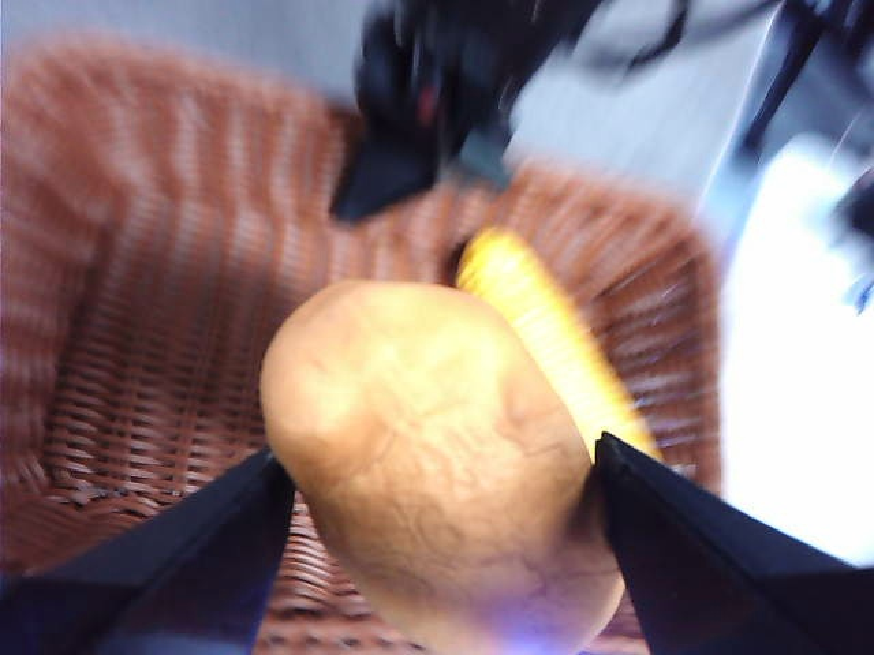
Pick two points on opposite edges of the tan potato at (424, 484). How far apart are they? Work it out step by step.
Physical size: about 5.2 cm
Opposite edges: (321, 540), (566, 408)
Size in the image = sqrt((566 - 321)^2 + (540 - 408)^2) = 278 px
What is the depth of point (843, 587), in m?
0.077
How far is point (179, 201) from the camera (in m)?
0.296
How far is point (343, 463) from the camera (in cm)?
10.3
